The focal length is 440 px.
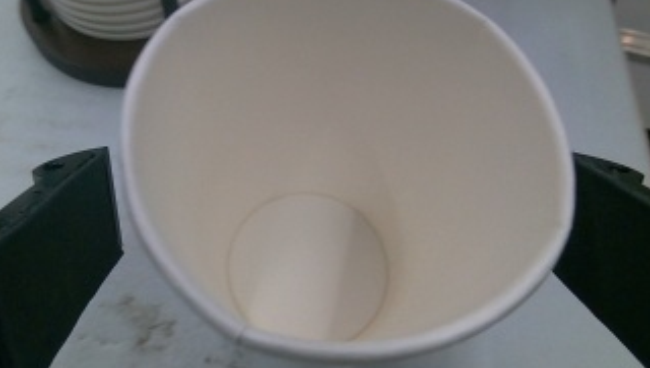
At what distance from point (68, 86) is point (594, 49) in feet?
0.81

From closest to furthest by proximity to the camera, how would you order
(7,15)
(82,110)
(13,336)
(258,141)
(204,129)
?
1. (13,336)
2. (204,129)
3. (258,141)
4. (82,110)
5. (7,15)

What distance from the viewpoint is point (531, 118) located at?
84 mm

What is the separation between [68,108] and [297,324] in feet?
0.42

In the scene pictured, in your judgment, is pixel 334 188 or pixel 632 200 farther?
pixel 334 188

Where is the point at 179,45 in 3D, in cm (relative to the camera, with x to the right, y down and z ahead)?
(-2.8, -2.7, 8.2)

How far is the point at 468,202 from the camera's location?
87 millimetres

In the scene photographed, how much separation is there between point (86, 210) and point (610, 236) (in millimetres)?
88

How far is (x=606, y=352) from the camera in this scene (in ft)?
0.50

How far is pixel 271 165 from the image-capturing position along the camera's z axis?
125mm

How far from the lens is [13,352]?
0.191 feet

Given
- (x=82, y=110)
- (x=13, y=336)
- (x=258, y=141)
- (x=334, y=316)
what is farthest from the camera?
(x=82, y=110)

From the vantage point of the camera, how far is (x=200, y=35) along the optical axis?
8.6cm

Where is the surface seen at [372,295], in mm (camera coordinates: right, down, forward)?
(14, 33, 135)

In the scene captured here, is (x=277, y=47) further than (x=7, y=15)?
No

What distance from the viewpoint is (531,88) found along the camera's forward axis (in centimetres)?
8.3

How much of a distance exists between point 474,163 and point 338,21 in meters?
0.04

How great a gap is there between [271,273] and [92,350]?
60mm

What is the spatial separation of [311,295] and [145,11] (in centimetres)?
12.7

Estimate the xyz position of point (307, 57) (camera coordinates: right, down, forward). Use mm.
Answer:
(-4, -31, 106)

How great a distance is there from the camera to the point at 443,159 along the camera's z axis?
0.09 meters

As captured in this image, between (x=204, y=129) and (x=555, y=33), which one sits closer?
(x=204, y=129)

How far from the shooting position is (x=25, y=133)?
165mm
